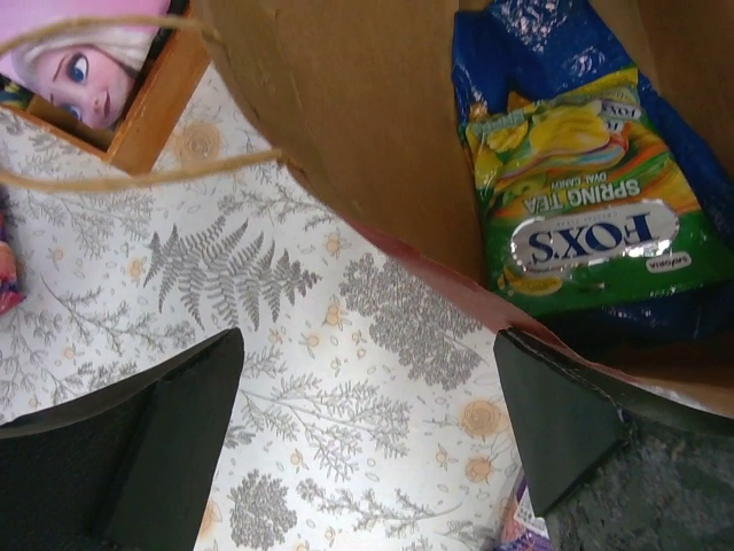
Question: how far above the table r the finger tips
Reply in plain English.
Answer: I'd estimate 21.6 cm.

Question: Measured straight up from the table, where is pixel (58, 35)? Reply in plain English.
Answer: It's 8.5 cm up.

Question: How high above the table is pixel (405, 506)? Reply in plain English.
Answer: It's 0.0 cm up.

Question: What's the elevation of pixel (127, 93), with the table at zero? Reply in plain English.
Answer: Its height is 5.2 cm.

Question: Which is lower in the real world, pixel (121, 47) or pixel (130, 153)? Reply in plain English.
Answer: Pixel (130, 153) is lower.

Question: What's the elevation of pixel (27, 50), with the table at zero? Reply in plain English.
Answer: Its height is 8.4 cm.

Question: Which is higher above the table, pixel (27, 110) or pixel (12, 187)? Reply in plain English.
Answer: It's pixel (27, 110).

